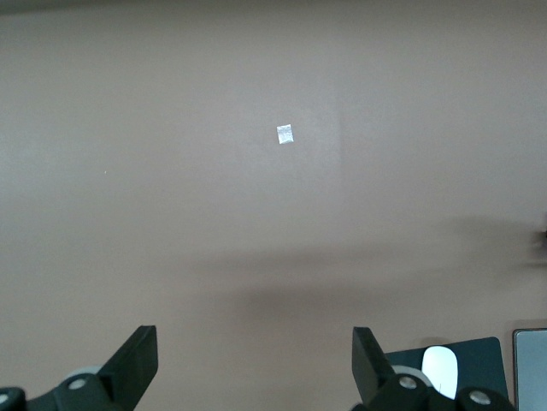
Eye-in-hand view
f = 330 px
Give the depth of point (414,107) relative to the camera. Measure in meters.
0.539 meters
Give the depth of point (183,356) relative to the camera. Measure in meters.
0.613 meters
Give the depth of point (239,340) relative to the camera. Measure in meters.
0.603 meters
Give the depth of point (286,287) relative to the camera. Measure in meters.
0.587 meters
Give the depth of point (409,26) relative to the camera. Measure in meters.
0.525 meters
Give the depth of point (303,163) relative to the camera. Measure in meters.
0.562 meters
